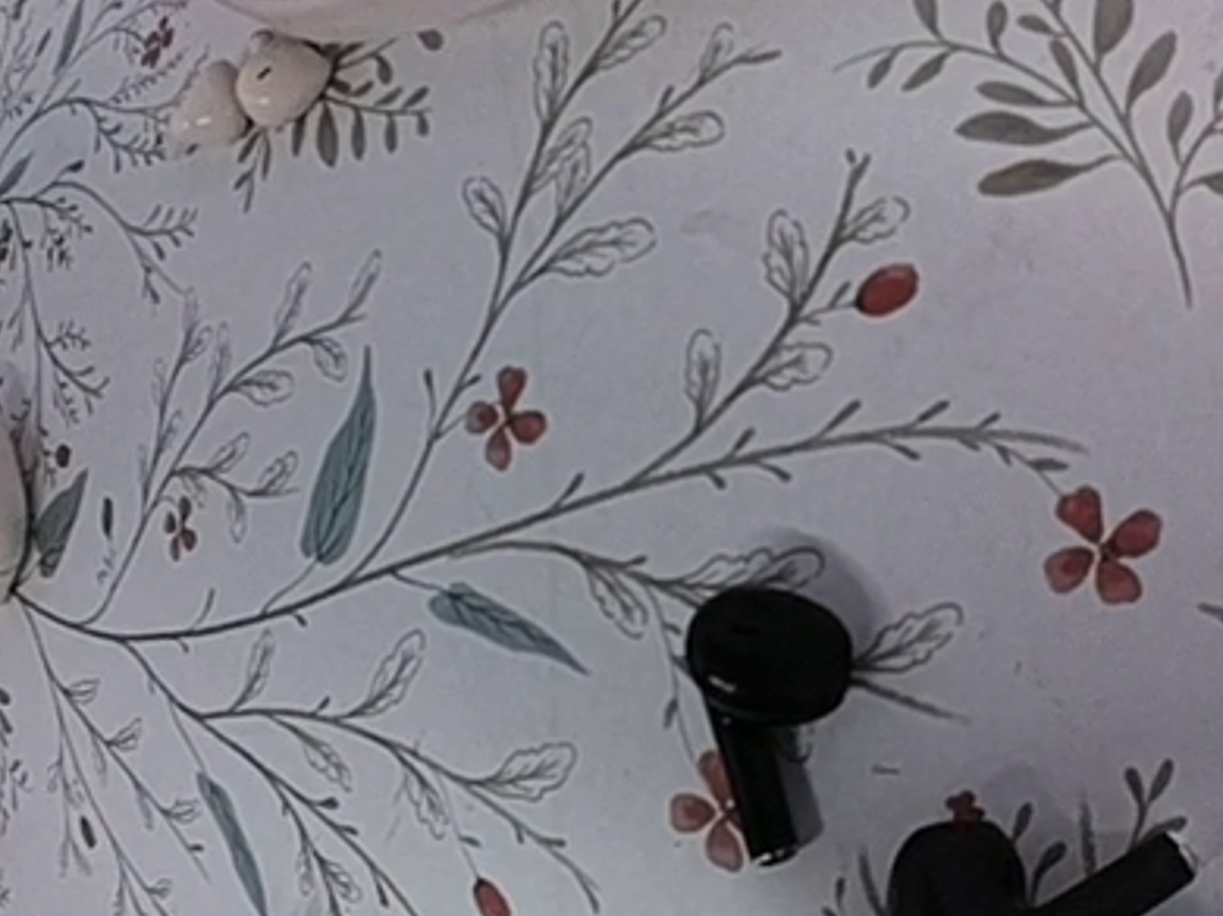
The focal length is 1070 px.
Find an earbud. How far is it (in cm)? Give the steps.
Pixel: (766, 650)
Opposite edges: (769, 591), (769, 861)
Size in pixels = 861 - 591 = 270 px
Physical size ≈ 3.1 cm
Distance from the camera = focal length * physical size / size in pixels = 1070 * 3.1 / 270 = 12.3 cm
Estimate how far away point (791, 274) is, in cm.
12.5
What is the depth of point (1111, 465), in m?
0.11
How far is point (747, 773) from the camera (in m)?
0.12
